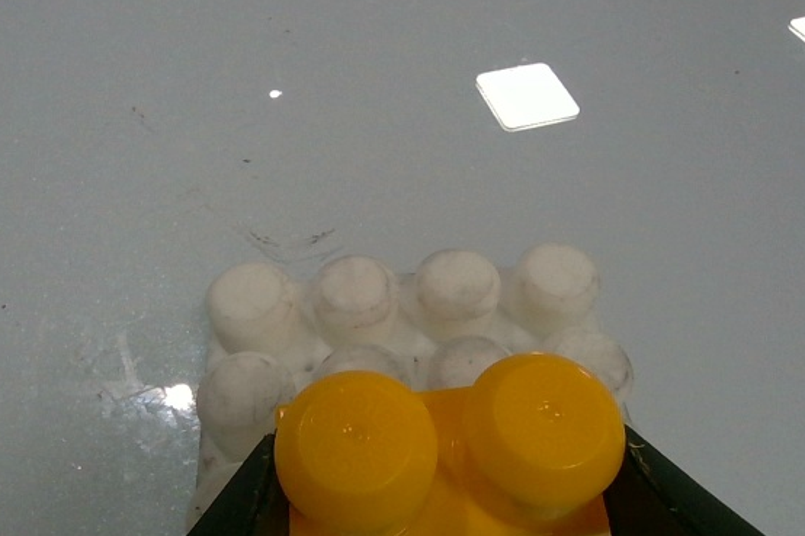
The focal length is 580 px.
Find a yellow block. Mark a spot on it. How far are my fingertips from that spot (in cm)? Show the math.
Where the fingertips would meet: pixel (427, 428), depth ~ 10.2 cm
Yellow block: pixel (410, 485), depth ~ 8.4 cm
Ahead = object depth - fingertip depth = 8.4 - 10.2 = -1.8 cm
Right of the fingertips ~ -0.4 cm
Down from the fingertips ~ 0.5 cm
Distance = sqrt(ahead**2 + right**2 + down**2) = sqrt((-1.8)**2 + (-0.4)**2 + 0.5**2) = 1.9 cm
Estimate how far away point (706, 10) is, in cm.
31.1
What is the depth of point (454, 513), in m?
0.095
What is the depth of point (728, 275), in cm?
21.0
